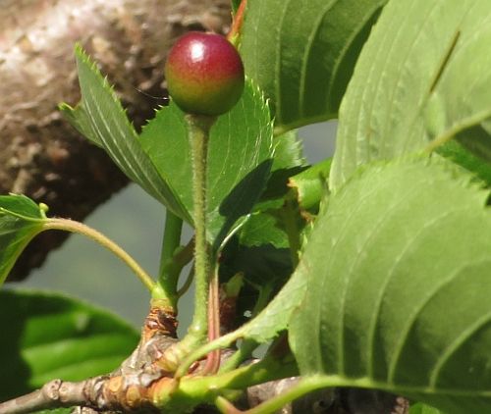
The image puts the sunlit leaf at [117, 133] at a depth of 17.9 centimetres.
The sunlit leaf at [117, 133] and the unripe cherry at [204, 74] are 1.4 centimetres apart.
The image puts the fruit stem at [199, 224] at a depth of 17.6 centimetres.
The scene depth at the unripe cherry at [204, 74] is 17.0 centimetres.
